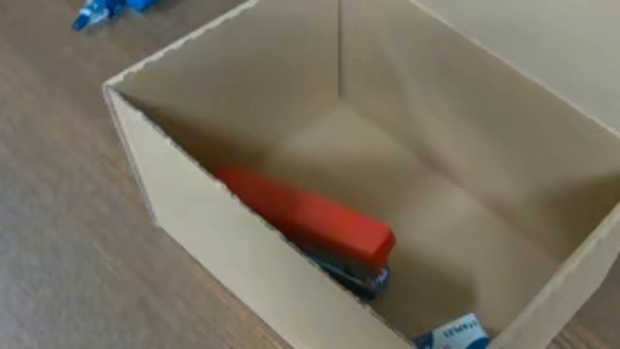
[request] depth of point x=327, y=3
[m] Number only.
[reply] 0.381
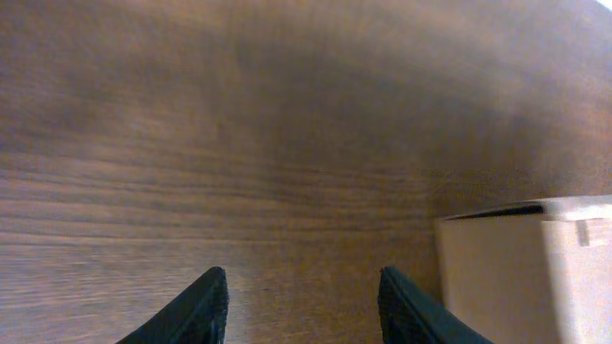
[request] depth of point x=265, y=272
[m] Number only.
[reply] 0.166
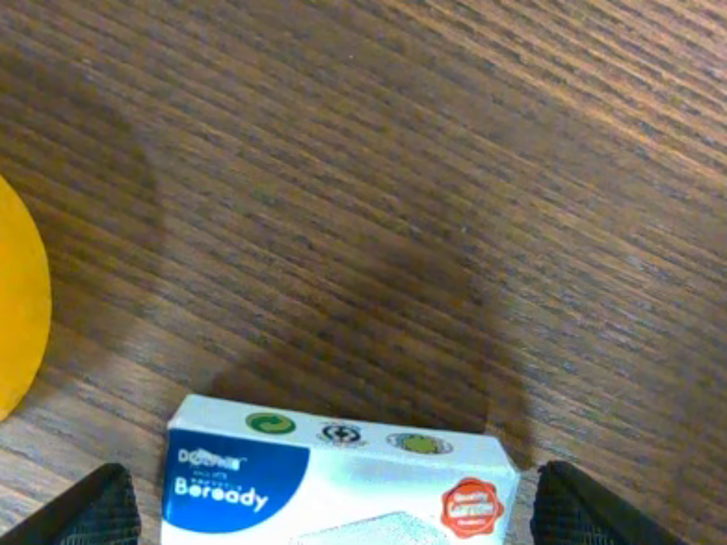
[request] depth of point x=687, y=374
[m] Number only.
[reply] 0.107
